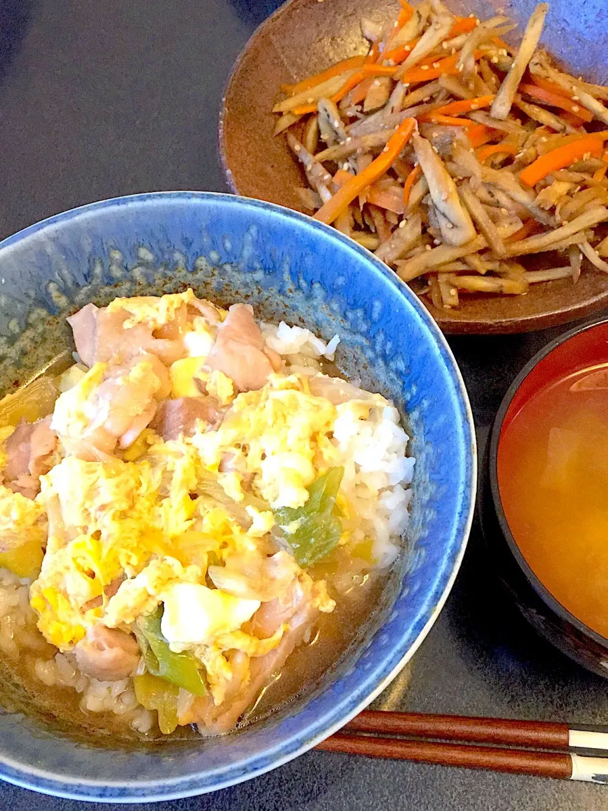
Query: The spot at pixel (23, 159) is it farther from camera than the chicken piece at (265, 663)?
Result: yes
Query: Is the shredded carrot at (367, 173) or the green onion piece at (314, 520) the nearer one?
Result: the green onion piece
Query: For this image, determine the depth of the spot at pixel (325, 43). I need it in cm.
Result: about 38.4 centimetres
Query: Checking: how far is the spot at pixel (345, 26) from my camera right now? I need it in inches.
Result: about 15.2 inches
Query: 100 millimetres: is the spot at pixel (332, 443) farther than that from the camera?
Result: yes
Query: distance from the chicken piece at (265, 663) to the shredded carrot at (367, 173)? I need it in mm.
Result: about 181 millimetres
